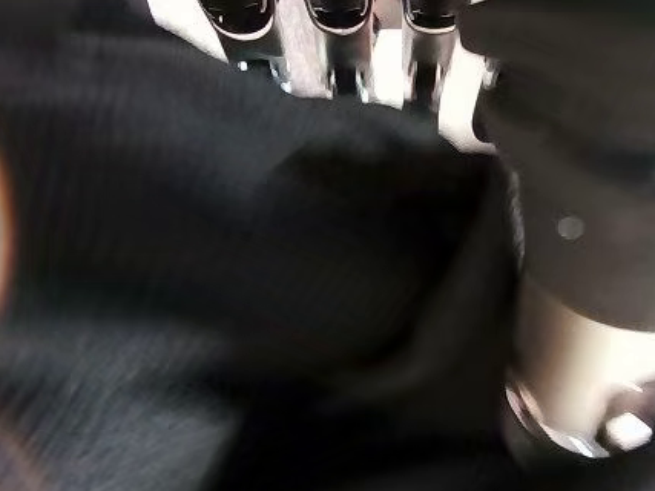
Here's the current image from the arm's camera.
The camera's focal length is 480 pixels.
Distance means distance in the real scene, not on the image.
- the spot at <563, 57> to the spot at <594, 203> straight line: 2.0 centimeters
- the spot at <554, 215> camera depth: 6.9 centimeters
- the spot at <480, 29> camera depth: 6.4 centimeters
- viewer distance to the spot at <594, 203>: 6.2 centimeters
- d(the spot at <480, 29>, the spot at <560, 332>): 5.0 centimeters
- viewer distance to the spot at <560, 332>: 7.7 centimeters
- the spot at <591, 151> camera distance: 5.8 centimeters
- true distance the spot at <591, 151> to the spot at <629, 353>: 3.6 centimeters
